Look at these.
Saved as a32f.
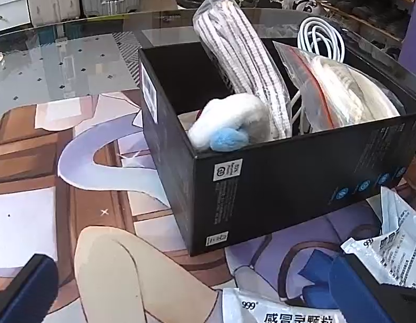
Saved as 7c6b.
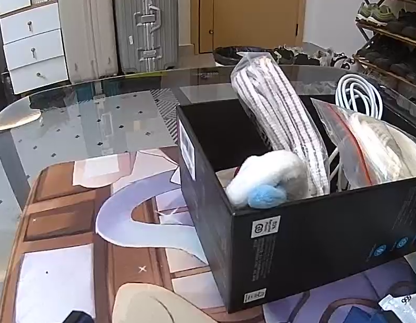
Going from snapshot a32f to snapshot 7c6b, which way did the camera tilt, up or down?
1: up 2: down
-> 1
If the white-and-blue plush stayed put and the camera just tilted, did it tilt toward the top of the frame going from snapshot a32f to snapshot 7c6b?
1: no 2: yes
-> 2
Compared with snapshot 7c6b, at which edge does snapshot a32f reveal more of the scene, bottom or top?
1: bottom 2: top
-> 1
